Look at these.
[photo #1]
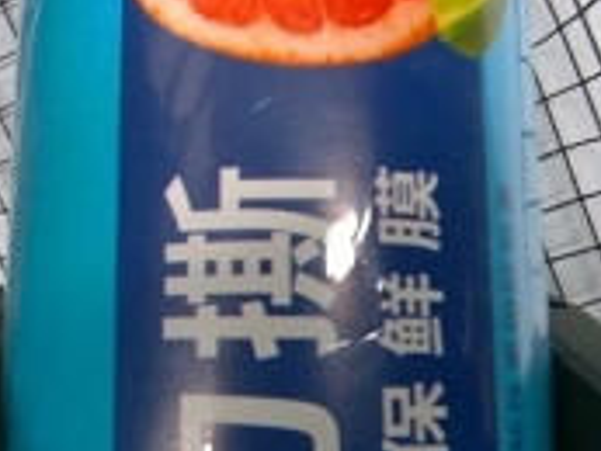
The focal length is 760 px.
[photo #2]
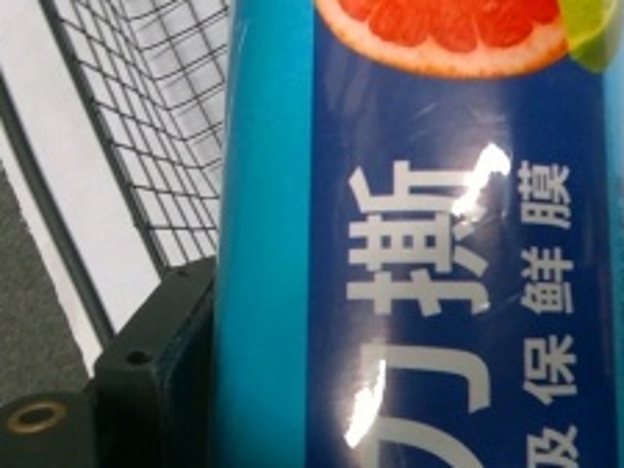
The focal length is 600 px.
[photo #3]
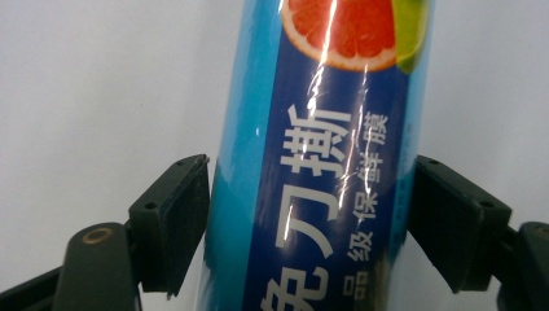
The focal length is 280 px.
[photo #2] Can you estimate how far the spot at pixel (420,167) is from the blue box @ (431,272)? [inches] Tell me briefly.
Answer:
approx 0.4 inches
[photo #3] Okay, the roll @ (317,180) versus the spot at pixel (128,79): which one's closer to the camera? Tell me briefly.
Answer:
It looks like the roll @ (317,180) is nearer.
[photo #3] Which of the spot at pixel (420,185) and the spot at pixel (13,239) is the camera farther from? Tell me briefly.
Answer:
It would be the spot at pixel (13,239).
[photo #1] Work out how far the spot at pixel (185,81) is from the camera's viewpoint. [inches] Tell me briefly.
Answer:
Close to 2.6 inches.
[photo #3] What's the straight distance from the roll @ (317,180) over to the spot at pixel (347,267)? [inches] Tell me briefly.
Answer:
~0.8 inches
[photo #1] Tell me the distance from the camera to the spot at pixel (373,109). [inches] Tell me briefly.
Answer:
Approximately 2.6 inches.
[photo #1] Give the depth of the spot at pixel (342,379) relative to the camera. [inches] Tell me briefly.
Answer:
About 2.4 inches.
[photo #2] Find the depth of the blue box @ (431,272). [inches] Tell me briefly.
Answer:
About 2.4 inches from the camera.
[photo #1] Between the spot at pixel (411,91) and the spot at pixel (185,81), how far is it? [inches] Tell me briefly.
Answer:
Looks like 0.8 inches.
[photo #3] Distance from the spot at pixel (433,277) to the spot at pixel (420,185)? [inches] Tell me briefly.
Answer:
I'd say 2.1 inches.
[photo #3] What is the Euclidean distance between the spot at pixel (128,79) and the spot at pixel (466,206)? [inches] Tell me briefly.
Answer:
5.4 inches or so.
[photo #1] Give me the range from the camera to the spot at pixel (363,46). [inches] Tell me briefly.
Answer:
Roughly 2.7 inches.
